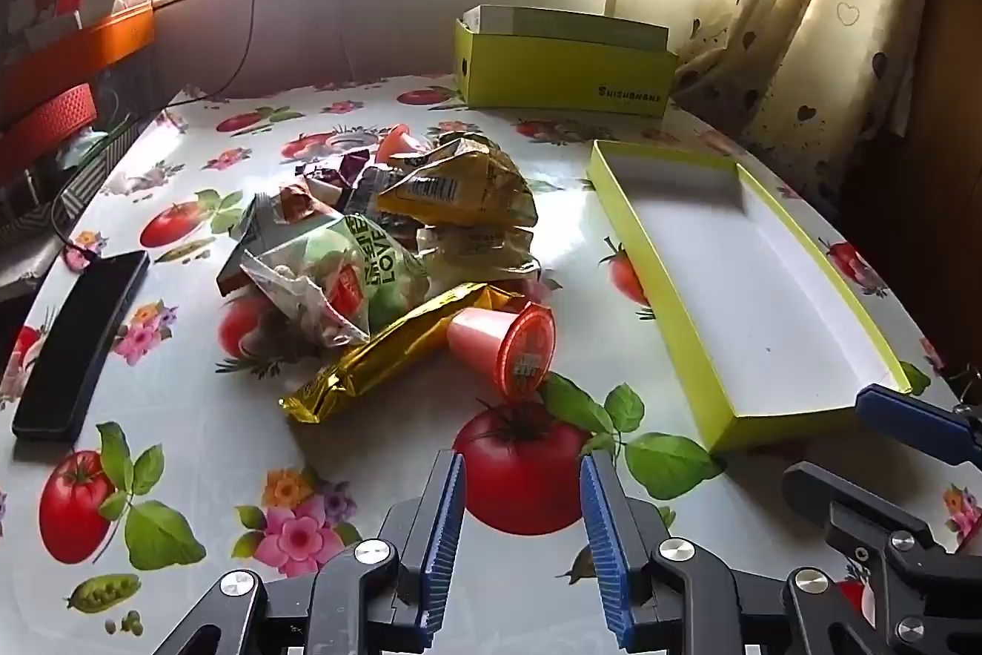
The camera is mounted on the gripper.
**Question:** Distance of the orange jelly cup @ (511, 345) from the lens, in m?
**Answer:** 0.196 m from the camera.

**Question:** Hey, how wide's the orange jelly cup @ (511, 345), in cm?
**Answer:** Maybe 4.9 cm.

